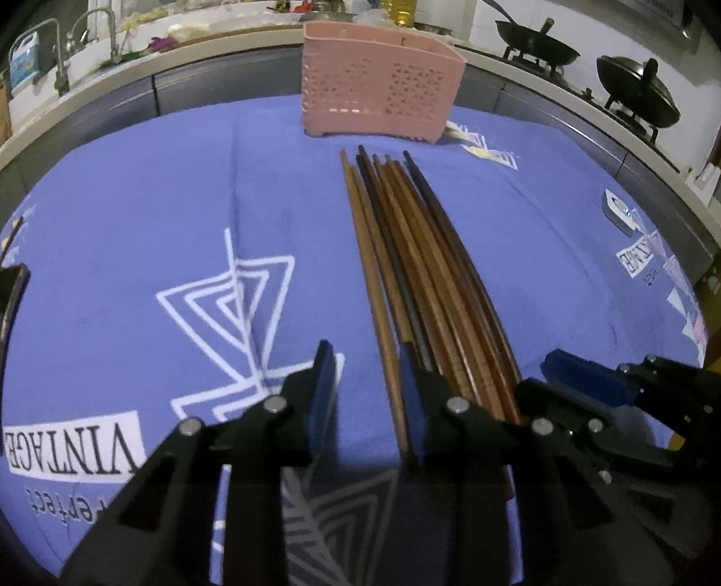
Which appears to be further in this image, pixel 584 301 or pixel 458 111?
pixel 458 111

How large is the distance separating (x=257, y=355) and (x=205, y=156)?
0.205 m

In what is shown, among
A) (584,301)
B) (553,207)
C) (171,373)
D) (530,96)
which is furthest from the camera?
(530,96)

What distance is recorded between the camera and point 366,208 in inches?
7.42

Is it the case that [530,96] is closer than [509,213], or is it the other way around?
[509,213]

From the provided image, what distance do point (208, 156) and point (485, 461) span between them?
28.7cm

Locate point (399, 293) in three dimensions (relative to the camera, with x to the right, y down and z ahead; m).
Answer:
(0.021, 0.000, 0.151)

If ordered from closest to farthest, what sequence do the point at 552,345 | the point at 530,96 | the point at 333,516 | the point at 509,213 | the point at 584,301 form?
the point at 333,516 → the point at 552,345 → the point at 584,301 → the point at 509,213 → the point at 530,96

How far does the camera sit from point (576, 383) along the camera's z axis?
0.115 meters

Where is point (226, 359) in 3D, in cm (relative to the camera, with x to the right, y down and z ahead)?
(-6.3, 3.1, 12.0)

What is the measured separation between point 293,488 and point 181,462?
0.189 feet

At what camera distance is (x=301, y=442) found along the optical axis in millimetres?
65

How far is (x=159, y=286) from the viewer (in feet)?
0.439

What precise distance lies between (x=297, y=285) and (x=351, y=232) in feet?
0.170

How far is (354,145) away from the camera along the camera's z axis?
248 millimetres

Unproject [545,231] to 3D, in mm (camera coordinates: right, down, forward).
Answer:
(166, -54, 213)

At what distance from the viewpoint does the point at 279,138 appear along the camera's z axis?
0.242m

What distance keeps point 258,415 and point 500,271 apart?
0.169 m

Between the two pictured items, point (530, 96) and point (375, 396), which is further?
point (530, 96)

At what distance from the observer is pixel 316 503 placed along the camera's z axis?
9.2cm

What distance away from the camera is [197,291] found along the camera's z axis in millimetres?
136

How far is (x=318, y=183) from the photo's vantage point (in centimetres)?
20.3

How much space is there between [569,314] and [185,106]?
745 mm
